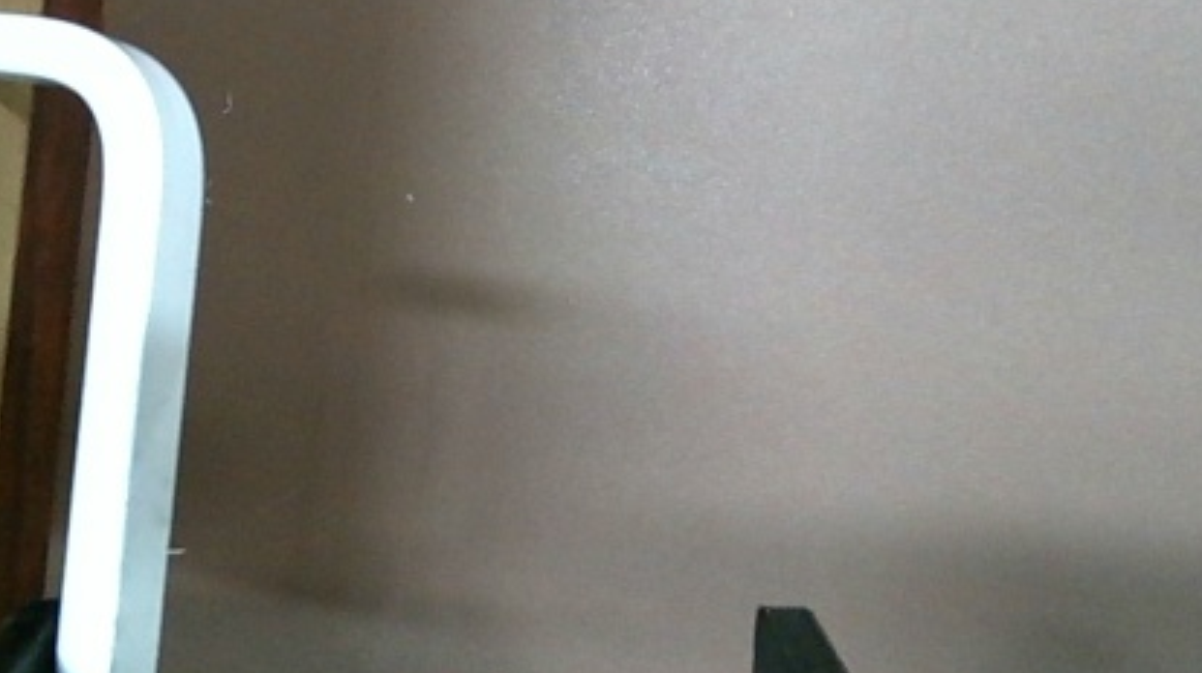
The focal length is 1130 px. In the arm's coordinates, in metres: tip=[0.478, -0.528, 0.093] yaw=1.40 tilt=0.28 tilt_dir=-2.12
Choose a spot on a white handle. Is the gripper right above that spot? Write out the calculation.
White handle: pixel (143, 294)
Where the gripper would land: (567, 474)
Gap right in the picture ≈ -0.022 m
Gap up in the picture ≈ 0.052 m
Picture right, in the arm's axes = (cos(yaw), sin(yaw)) = (cos(1.40), sin(1.40)) = (0.170, 0.985)
Picture up, in the arm's axes = (-sin(yaw), cos(yaw)) = (-0.985, 0.170)
Move = gap right · picture right + gap up · picture up = -0.022 · (0.170, 0.985) + 0.052 · (-0.985, 0.170) = (-0.055, -0.013) m
Target = tip + move = (0.478, -0.528) + (-0.055, -0.013) = (0.423, -0.541) m
Length of the move = √((-0.055)² + (-0.013)²) = 0.057 m
Lined up (within 0.02 m)? 0.057 ≥ 0.02, so no
